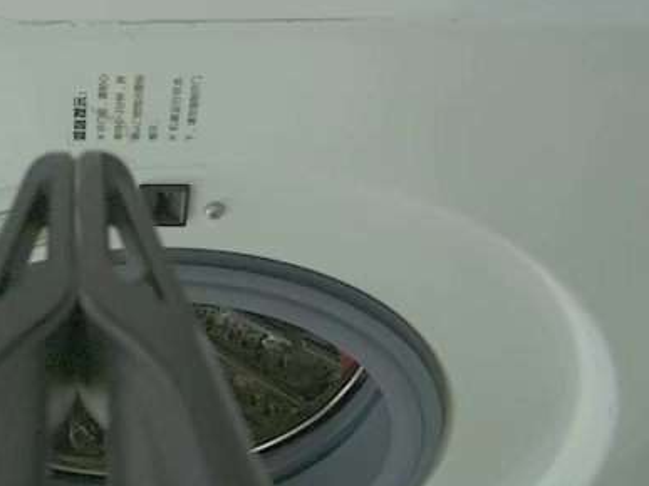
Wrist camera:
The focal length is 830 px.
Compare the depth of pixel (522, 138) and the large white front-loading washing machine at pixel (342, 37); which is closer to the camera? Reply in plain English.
For pixel (522, 138) versus the large white front-loading washing machine at pixel (342, 37), closer to the camera is the large white front-loading washing machine at pixel (342, 37).
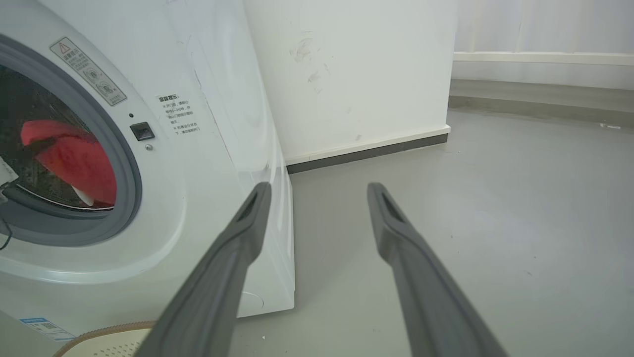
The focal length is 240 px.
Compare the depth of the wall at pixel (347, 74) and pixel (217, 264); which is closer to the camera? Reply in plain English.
For the wall at pixel (347, 74) versus pixel (217, 264), closer to the camera is pixel (217, 264).
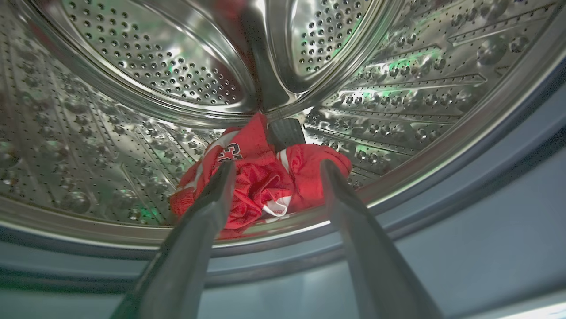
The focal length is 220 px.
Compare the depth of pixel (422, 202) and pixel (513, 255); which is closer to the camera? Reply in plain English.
For pixel (422, 202) versus pixel (513, 255), closer to the camera is pixel (513, 255).
